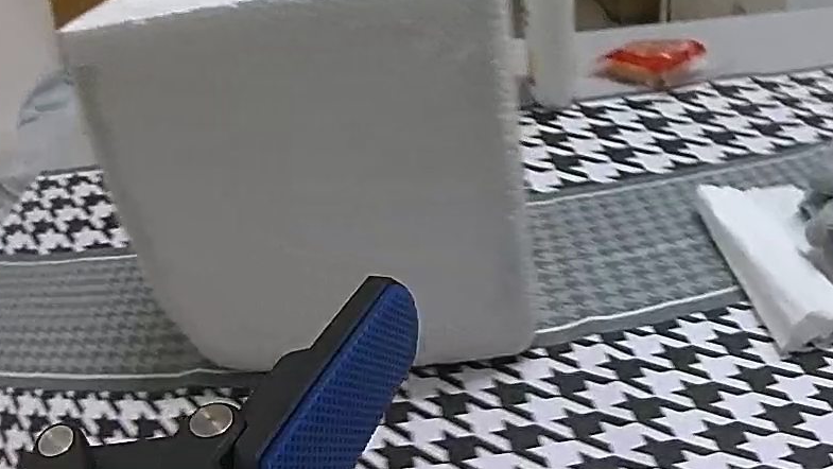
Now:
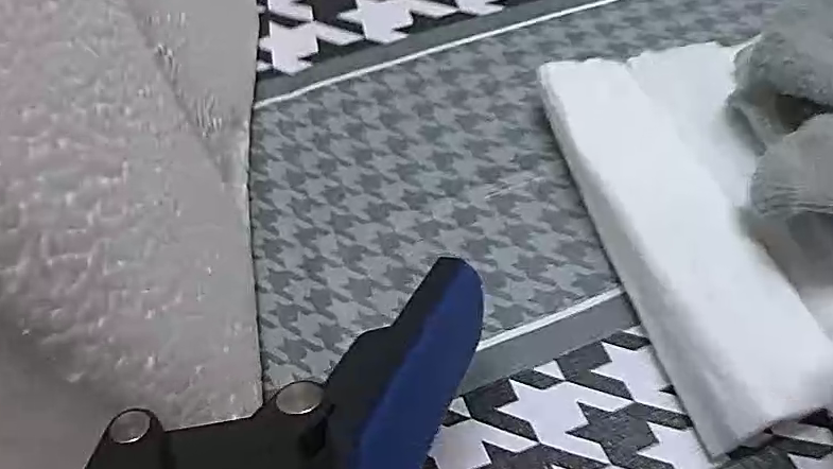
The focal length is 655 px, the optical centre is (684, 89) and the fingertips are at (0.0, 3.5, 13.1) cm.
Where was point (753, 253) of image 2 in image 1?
[807, 263]
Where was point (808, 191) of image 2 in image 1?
[830, 222]
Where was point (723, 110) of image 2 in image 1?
[796, 212]
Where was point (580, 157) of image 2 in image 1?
[719, 225]
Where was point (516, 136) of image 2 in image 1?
[682, 225]
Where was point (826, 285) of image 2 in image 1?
out of view
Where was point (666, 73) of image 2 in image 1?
[766, 196]
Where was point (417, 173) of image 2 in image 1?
[627, 237]
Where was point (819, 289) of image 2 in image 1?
out of view
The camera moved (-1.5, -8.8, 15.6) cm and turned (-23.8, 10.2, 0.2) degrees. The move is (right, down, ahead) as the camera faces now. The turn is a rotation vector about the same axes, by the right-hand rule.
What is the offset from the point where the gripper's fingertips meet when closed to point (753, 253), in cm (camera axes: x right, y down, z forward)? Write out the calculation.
Same point in image 1: (807, 263)
Lens distortion: small
Without the rotation = (807, 263) rotated by (23.8, -10.2, -0.2) degrees = (686, -15)
Shift in y = -15 - 253 = -268 px
Pixels from centre = -15 - 89 = -104 px
Depth = (focal length × move down - pixels from centre × move ahead) / shift = (655 × (-8.8) - (-104) × 15.6) / (-268) = (-5764 - (-1622.4)) / (-268) = -4141.6 / (-268) = 15.5 cm
Right of the camera = (x - centre x) × depth / focal length = (753 - 684) × 15.5 / 655 = 1.6 cm
Down from the camera = (y - centre y) × depth / focal length = (253 - 89) × 15.5 / 655 = 3.9 cm
Offset = (right, down, depth) - fingertips = (1.6, 3.9, 15.5) - (0.0, 3.5, 13.1) = (1.6, 0.4, 2.4) cm
Between the fingers? no
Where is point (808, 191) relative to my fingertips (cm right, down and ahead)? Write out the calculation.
Same point in image 1: (830, 222)
Lens distortion: small
Without the rotation = (830, 222) rotated by (23.8, -10.2, -0.2) degrees = (710, -55)
Shift in y = -55 - 191 = -246 px
Pixels from centre = -55 - 89 = -144 px
Depth = (focal length × move down - pixels from centre × move ahead) / shift = (655 × (-8.8) - (-144) × 15.6) / (-246) = (-5764 - (-2246.4)) / (-246) = -3517.6 / (-246) = 14.3 cm
Right of the camera = (x - centre x) × depth / focal length = (808 - 684) × 14.3 / 655 = 2.7 cm
Down from the camera = (y - centre y) × depth / focal length = (191 - 89) × 14.3 / 655 = 2.2 cm
Offset = (right, down, depth) - fingertips = (2.7, 2.2, 14.3) - (0.0, 3.5, 13.1) = (2.7, -1.3, 1.2) cm
Between the fingers? maybe
